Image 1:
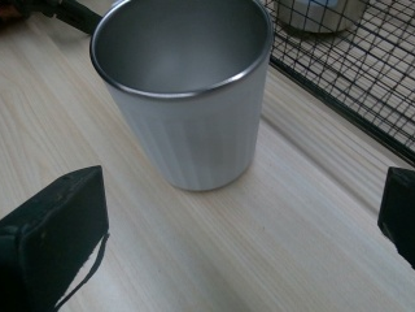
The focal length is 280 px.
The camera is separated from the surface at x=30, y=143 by 23.8 cm.
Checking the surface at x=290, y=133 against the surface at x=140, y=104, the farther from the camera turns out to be the surface at x=290, y=133.
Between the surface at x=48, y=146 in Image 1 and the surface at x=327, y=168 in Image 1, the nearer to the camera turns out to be the surface at x=327, y=168 in Image 1.
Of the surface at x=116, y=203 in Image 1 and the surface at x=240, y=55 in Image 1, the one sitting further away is the surface at x=116, y=203 in Image 1.
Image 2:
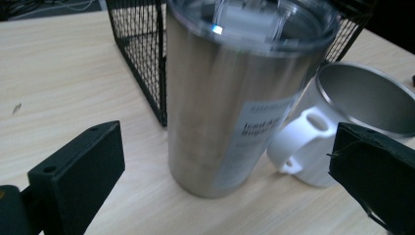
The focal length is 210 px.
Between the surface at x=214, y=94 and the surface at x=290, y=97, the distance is 4.2 cm.
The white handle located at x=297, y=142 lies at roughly 15.5 cm from the camera.
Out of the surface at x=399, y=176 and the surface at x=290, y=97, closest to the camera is the surface at x=399, y=176.
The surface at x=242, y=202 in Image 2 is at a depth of 20.7 cm.
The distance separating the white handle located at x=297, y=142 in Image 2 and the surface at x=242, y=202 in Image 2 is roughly 8.9 cm.
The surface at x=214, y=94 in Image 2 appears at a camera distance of 11.0 cm.
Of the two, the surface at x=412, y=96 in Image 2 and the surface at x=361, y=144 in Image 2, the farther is the surface at x=412, y=96 in Image 2.
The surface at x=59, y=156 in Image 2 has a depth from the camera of 6.2 cm.
